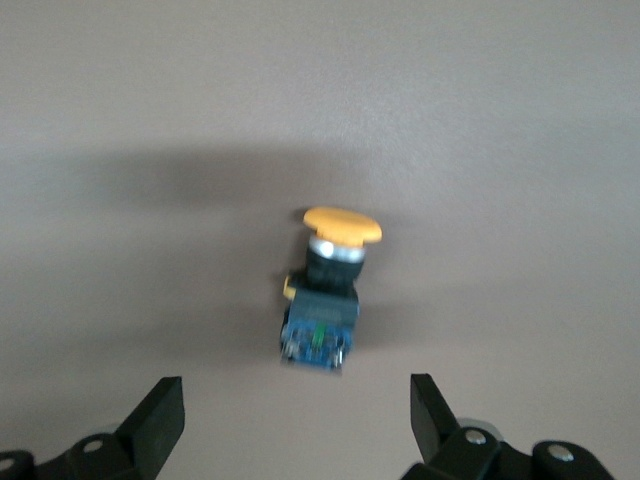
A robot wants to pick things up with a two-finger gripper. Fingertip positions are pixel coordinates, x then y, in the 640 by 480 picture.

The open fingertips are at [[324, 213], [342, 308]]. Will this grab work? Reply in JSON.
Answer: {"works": false, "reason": "too_narrow"}

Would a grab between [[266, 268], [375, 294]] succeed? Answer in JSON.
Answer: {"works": true}

